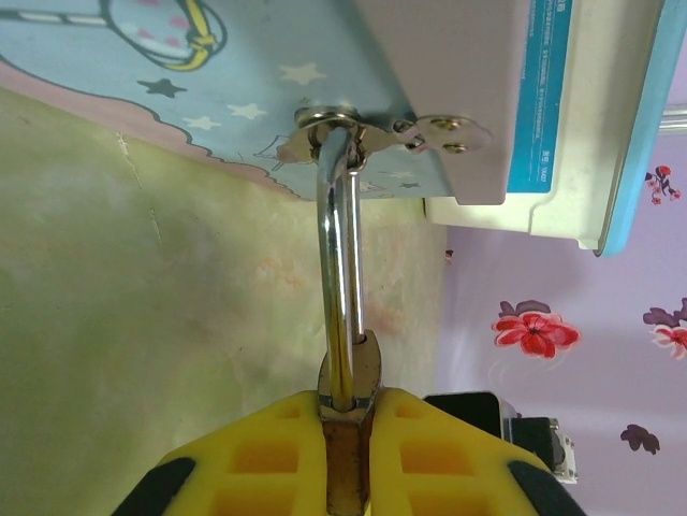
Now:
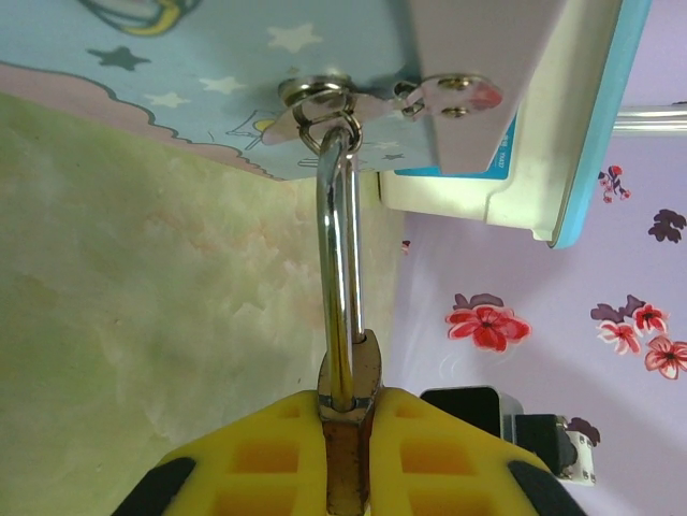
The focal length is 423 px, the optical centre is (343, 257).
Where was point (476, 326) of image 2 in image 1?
[523, 333]
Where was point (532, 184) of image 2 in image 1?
[576, 195]
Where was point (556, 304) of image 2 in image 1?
[605, 309]
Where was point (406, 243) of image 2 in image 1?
[449, 253]
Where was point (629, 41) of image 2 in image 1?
[668, 58]
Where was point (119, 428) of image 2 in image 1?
hidden
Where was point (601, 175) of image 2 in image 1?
[648, 176]
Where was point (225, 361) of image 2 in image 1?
[311, 376]
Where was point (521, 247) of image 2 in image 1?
[566, 253]
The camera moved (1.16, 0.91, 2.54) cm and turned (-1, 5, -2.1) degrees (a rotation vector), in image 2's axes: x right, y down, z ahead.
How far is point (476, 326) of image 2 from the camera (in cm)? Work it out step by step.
In image 1: (523, 333)
Lens distortion: small
Corrected for the turn = (523, 333) rotated by (1, -5, 2.1) degrees = (478, 329)
Shift in y = 329 - 326 = 3 px, too small to triangulate
Depth ~ 63.4 cm
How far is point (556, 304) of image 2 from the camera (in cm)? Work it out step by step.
In image 1: (605, 309)
Lens distortion: small
Corrected for the turn = (605, 309) rotated by (1, -5, 2.1) degrees = (554, 308)
Shift in y = 308 - 304 = 4 px, too small to triangulate
Depth ~ 62.3 cm
